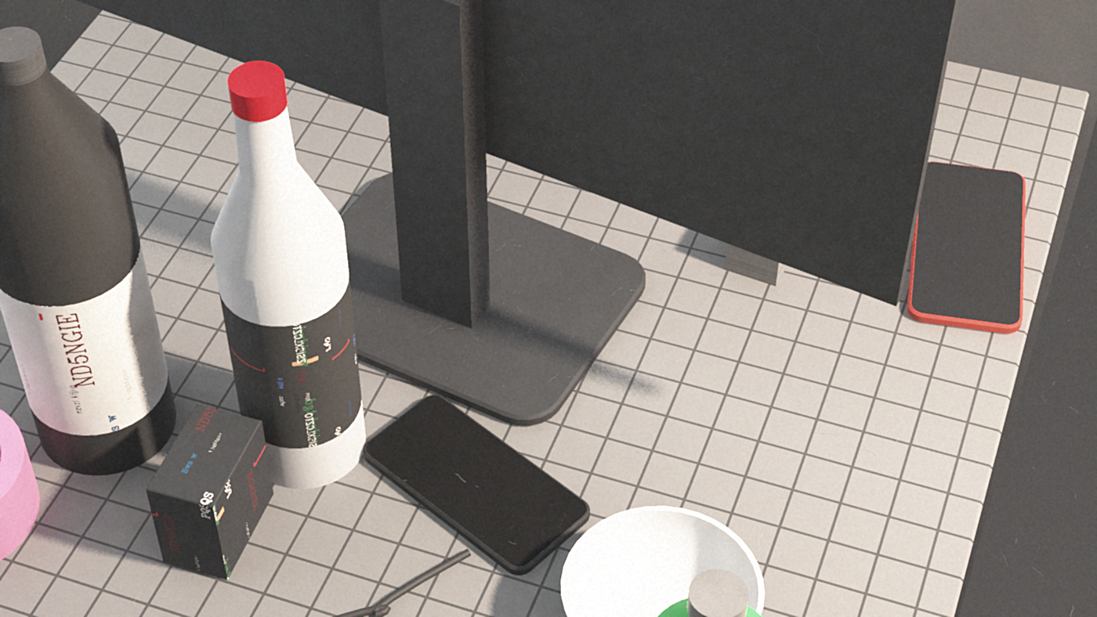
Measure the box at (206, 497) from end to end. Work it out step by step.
Real size ≈ 10.2 cm
Edge pixels: (171, 564), (249, 417)
Size in the image = √((249 - 171)² + (564 - 417)²) = 166 px
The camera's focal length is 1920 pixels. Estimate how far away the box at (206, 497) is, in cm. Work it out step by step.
Distance from the camera = focal length · real size / size in the image = 1920 · 10.2 / 166 = 118.0 cm
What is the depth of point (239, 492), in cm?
114.2
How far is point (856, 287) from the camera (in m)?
1.121
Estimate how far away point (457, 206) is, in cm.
121.1
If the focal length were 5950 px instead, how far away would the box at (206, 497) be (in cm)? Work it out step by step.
Distance from the camera = focal length · real size / size in the image = 5950 · 10.2 / 166 = 365.6 cm
